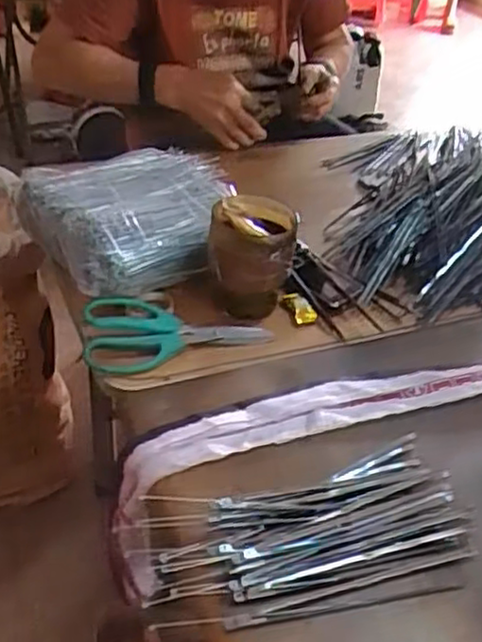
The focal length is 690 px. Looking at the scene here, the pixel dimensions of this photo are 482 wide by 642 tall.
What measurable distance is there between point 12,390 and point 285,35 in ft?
2.51

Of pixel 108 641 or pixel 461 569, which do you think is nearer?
pixel 461 569

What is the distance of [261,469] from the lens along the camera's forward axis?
558 mm

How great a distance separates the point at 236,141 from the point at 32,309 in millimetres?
407

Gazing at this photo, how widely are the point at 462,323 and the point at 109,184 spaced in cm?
42.0

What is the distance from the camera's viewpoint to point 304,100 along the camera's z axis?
3.535 feet

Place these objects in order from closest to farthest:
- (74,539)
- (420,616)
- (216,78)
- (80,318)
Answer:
(420,616) → (80,318) → (216,78) → (74,539)

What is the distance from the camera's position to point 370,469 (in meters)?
0.55

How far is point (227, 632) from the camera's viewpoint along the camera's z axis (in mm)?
446

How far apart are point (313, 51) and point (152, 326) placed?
85.4cm

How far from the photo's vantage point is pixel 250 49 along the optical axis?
3.959 feet

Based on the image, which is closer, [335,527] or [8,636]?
[335,527]

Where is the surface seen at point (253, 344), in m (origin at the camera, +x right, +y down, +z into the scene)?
(0.013, 0.023, 0.697)

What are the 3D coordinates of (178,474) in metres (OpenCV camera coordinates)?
(-0.049, 0.121, 0.543)

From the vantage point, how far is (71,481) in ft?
4.09

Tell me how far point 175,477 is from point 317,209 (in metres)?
0.50

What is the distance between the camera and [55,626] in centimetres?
108.2

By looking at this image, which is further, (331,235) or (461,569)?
(331,235)

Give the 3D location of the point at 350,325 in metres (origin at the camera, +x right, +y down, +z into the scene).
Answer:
(0.119, 0.005, 0.752)

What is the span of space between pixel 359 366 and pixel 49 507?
78.4 cm

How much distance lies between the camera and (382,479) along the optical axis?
548 millimetres

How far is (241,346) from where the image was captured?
2.268 feet

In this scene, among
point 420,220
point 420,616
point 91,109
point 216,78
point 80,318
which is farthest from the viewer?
point 91,109
